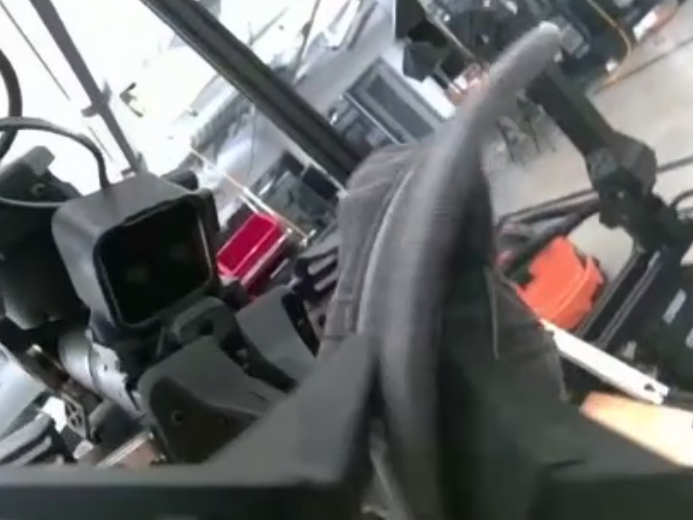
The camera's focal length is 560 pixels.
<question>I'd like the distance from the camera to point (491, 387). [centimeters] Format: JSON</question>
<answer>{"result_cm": 7.9}</answer>
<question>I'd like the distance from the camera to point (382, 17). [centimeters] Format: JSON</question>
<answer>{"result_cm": 468.9}</answer>
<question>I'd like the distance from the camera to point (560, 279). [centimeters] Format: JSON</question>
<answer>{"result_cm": 234.6}</answer>
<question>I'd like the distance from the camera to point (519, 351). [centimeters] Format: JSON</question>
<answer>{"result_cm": 9.9}</answer>
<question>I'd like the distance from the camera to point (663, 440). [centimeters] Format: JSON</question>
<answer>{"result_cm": 52.6}</answer>
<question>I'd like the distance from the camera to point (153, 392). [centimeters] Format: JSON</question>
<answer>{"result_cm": 18.9}</answer>
